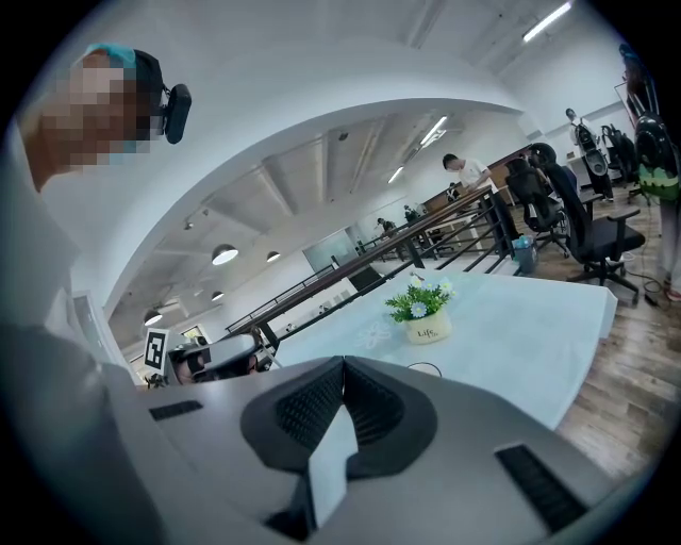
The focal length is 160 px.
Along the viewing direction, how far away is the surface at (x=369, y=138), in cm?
344.2 cm from the camera.
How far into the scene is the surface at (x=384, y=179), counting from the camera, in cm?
Approximately 565.1 cm.
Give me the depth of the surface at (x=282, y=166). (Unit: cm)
Somewhere near 316.8 cm.
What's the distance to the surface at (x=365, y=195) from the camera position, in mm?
Roughly 5607 mm from the viewpoint.
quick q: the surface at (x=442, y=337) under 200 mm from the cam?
No.
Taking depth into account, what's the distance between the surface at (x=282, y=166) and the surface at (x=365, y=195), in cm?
roughly 333.8 cm
